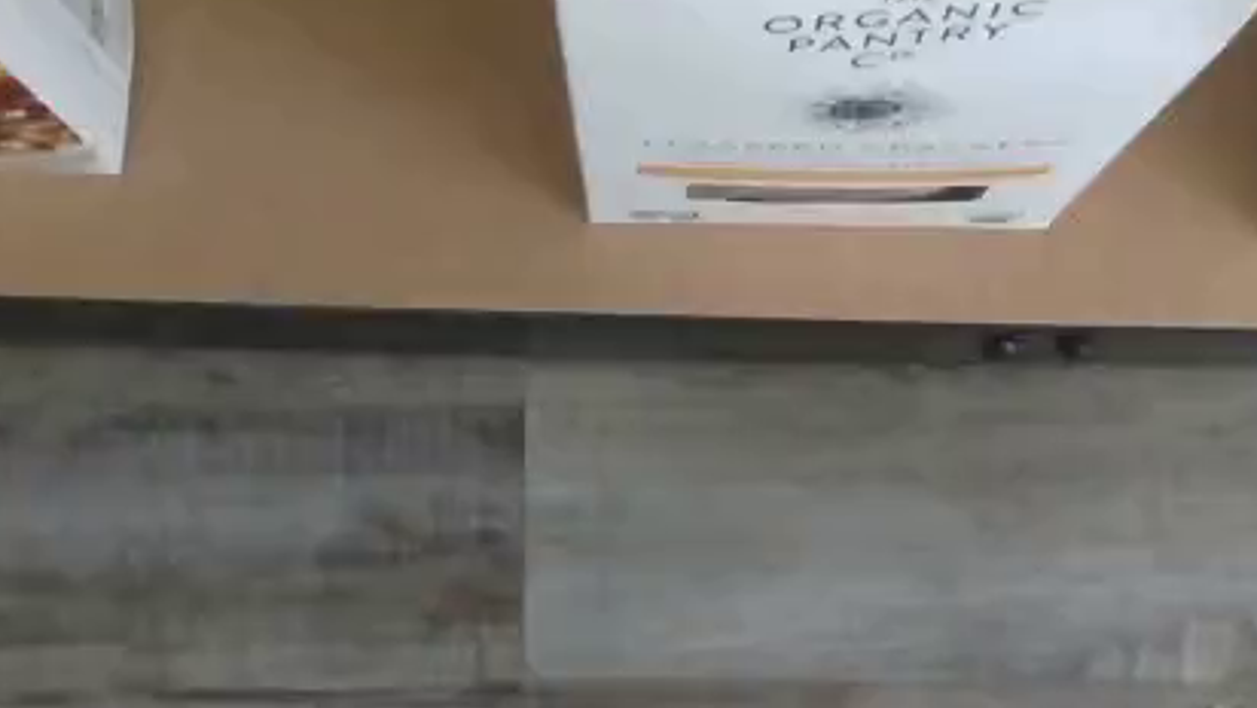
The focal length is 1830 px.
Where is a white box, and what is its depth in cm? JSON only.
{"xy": [858, 19], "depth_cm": 31.7}
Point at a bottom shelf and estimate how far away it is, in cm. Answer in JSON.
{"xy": [352, 215], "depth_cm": 48.3}
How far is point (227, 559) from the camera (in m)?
0.556
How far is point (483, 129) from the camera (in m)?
0.483
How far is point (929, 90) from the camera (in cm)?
35.5
